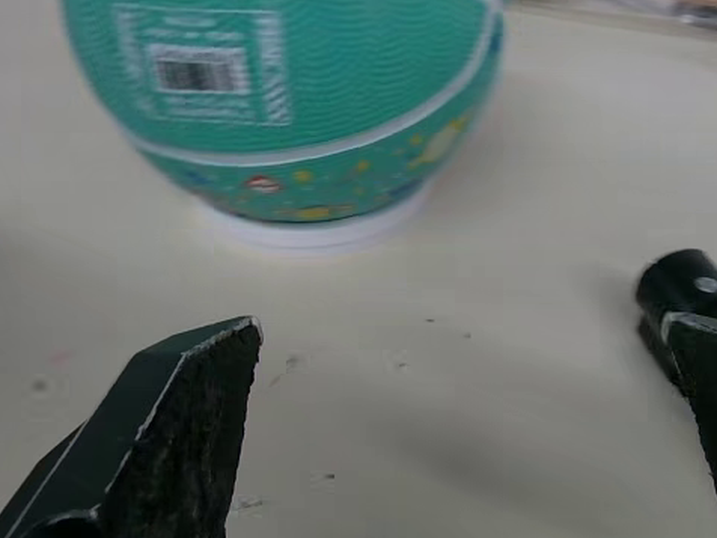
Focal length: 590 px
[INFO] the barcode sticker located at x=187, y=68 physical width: 1.3 centimetres
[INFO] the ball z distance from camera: 17.7 centimetres
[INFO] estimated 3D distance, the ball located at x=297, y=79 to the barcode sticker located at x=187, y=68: 3.3 centimetres
